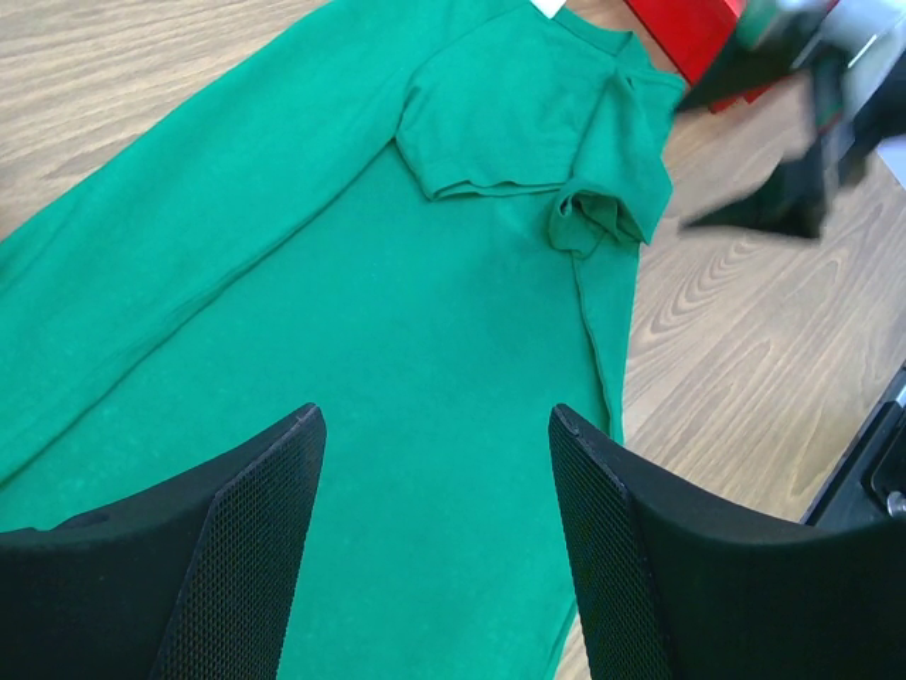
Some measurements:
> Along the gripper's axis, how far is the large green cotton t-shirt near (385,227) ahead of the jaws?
21.2 centimetres along the approach axis.
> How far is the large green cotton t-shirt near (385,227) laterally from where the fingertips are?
From here, 4.0 centimetres left.
